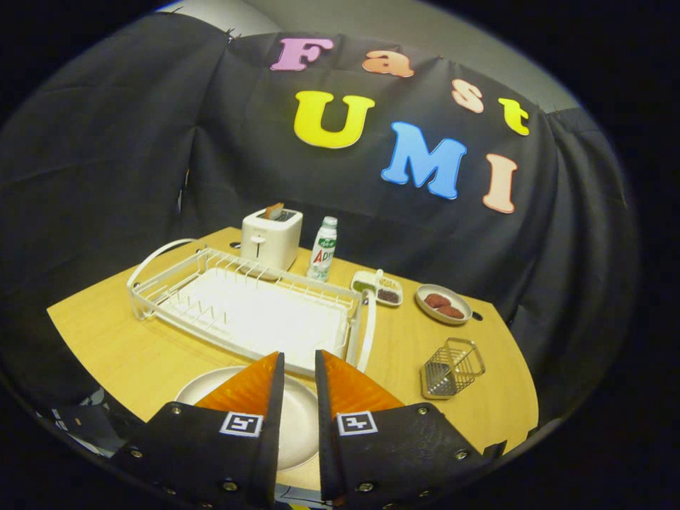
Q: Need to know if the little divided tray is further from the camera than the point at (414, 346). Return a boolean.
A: true
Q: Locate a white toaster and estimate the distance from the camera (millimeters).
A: (270, 237), 529 mm
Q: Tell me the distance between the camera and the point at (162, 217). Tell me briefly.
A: The point at (162, 217) sits about 774 mm away.
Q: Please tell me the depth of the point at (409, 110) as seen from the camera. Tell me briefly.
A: The camera is 763 mm from the point at (409, 110).
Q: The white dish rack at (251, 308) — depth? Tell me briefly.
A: Roughly 449 mm from the viewpoint.
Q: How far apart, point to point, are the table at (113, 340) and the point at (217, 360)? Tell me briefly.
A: About 221 mm.
